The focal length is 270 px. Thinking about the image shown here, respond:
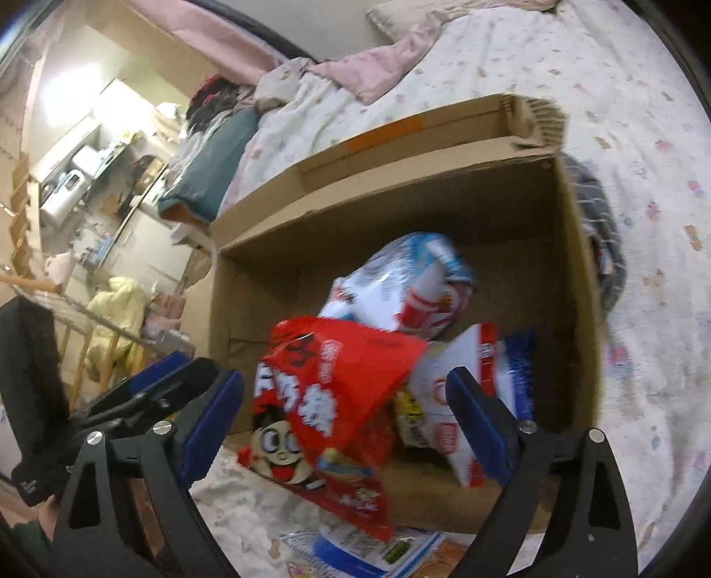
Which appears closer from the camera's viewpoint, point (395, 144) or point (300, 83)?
point (395, 144)

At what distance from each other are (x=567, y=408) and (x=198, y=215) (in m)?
0.59

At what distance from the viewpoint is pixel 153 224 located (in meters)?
2.11

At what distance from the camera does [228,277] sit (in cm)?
25.2

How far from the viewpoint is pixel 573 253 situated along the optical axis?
9.8 centimetres

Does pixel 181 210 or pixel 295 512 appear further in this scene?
pixel 181 210

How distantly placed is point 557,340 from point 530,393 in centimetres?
5.3

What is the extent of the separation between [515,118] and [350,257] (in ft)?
0.69

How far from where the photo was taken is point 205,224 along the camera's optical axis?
19.07 inches

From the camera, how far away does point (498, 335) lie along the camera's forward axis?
0.18m

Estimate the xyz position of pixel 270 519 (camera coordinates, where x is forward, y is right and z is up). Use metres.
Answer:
(0.219, -0.082, -0.246)

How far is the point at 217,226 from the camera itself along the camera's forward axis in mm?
250

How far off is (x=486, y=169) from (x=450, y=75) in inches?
17.95

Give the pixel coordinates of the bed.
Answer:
(645, 134)

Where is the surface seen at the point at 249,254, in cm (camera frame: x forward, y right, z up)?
(24.2, -8.8, 3.9)

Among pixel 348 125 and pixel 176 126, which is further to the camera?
pixel 176 126

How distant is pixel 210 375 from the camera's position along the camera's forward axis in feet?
0.45

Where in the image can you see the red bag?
(328, 400)

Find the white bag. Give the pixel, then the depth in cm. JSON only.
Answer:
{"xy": [400, 285], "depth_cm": 13.6}

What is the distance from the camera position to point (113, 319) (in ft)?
5.03
